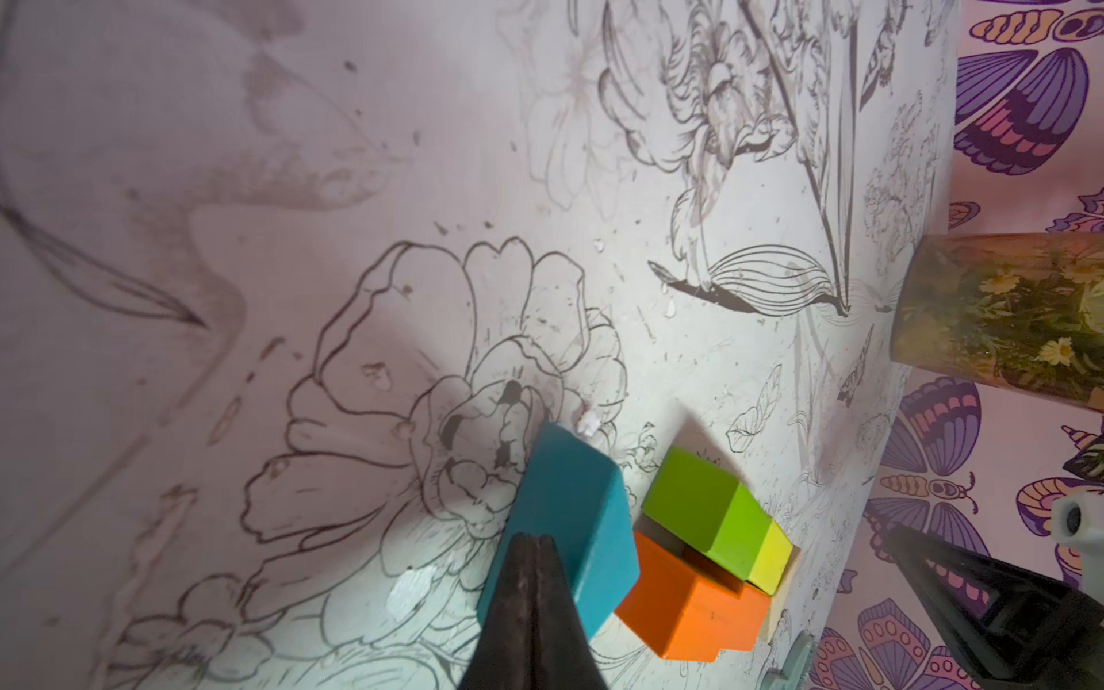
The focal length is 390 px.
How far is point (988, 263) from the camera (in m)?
0.391
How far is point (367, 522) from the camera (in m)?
0.088
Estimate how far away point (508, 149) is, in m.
0.091
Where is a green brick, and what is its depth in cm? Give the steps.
Location: (699, 501)
Opposite edges: (688, 545), (734, 476)
Apparent size = √((734 - 688)² + (545 - 476)²) = 83 px
Physical size ≈ 3.0 cm
Distance from the camera = focal length × physical size / apparent size = 390 × 3.0 / 83 = 14.1 cm
